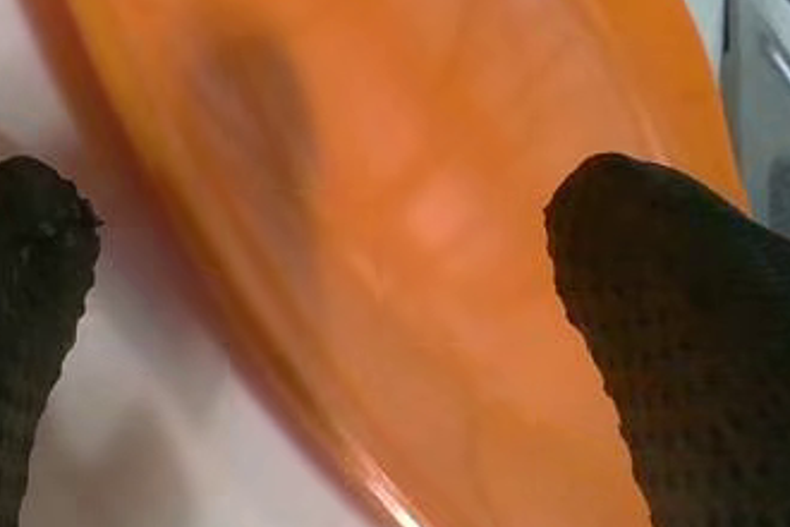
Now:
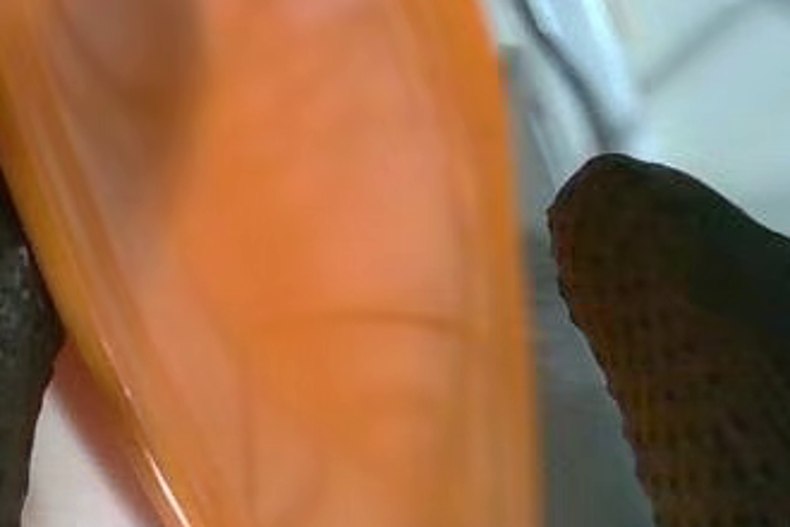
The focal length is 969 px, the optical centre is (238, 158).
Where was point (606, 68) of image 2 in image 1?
out of view
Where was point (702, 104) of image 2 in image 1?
out of view
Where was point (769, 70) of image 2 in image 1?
out of view
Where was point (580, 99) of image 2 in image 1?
out of view
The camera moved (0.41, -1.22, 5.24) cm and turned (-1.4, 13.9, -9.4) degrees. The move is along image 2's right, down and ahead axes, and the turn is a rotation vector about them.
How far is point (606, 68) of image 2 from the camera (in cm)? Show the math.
Match in image 1: out of view, so can't triangulate
Estimated depth ≈ 49.1 cm
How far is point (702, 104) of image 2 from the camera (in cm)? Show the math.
Match in image 1: out of view, so can't triangulate
Estimated depth ≈ 49.2 cm
